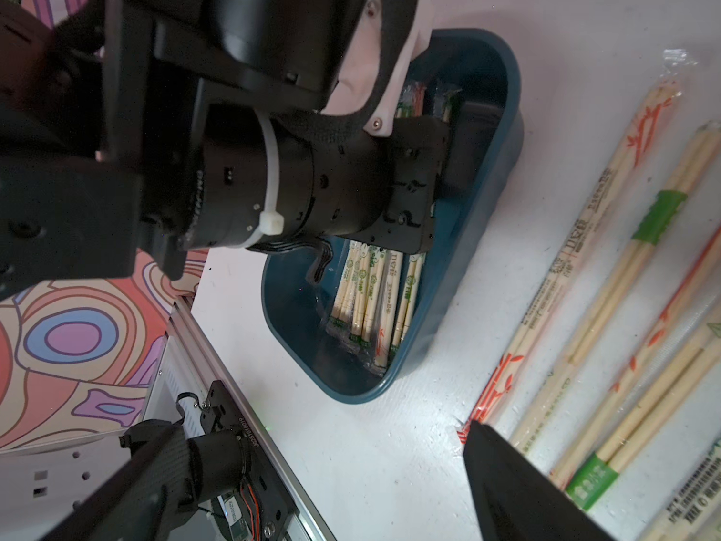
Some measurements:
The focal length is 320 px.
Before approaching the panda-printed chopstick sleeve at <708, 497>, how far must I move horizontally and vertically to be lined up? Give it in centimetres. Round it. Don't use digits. Right seventeen centimetres / down seven centimetres.
